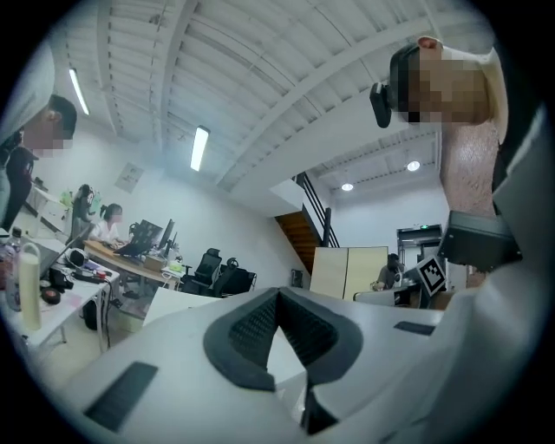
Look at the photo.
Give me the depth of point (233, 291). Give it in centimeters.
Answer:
322
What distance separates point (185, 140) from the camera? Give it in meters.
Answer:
2.45
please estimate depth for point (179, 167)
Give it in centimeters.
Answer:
307
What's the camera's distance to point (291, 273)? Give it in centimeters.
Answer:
547
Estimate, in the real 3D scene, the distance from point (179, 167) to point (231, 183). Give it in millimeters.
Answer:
1637
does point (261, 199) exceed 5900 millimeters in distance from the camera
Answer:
No.
